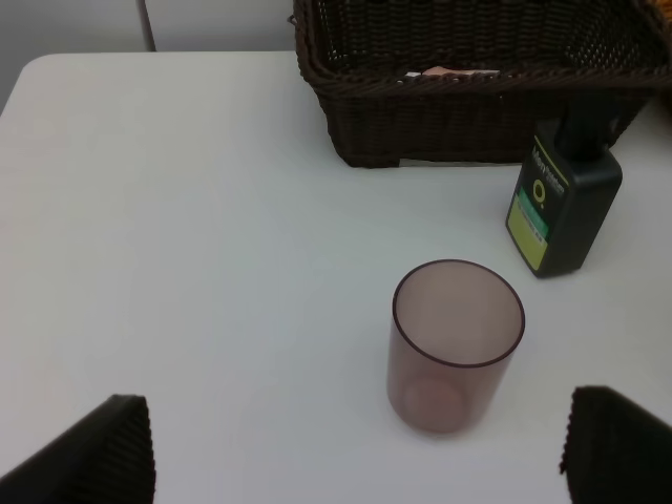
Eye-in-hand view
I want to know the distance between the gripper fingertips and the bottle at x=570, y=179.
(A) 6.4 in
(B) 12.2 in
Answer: B
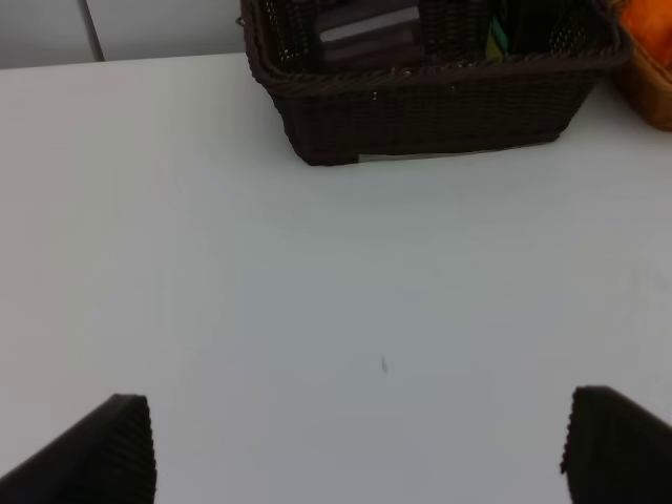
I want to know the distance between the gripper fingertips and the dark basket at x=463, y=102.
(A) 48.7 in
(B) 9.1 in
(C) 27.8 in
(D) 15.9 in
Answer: D
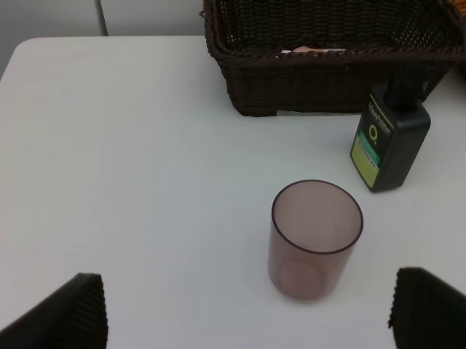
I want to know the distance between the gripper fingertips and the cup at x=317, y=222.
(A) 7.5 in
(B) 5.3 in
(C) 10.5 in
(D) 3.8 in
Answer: C
